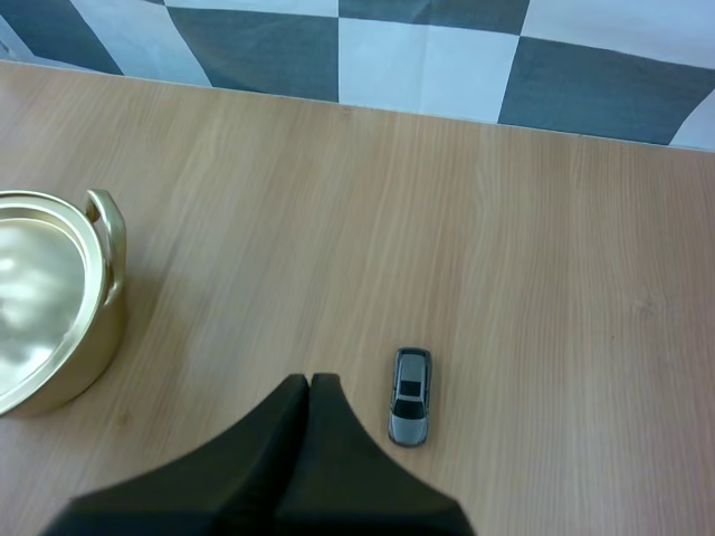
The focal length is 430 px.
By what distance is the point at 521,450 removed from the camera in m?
0.29

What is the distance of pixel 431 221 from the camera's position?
0.37 m

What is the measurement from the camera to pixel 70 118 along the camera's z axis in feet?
1.44

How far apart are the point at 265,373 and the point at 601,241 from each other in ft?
0.95

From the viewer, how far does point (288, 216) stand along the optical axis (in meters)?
0.38

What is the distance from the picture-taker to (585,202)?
1.222 ft

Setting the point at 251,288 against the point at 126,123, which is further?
the point at 126,123

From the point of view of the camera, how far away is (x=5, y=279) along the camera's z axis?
288 millimetres

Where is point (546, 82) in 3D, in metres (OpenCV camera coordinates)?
(0.163, -0.166, 0.374)

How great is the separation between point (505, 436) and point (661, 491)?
0.10 metres

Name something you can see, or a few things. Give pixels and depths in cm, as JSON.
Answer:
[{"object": "car", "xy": [410, 412], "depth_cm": 29.0}, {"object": "pot", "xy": [56, 336], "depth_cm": 27.5}]

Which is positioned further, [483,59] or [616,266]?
[483,59]

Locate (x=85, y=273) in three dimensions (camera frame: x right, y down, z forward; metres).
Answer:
(-0.185, 0.000, 0.289)

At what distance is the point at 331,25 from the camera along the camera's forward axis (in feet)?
1.25

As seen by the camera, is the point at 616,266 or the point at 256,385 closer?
the point at 256,385

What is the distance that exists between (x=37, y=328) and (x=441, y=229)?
30.1 cm

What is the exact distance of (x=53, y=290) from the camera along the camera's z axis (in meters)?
0.29

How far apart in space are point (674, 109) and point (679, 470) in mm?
286
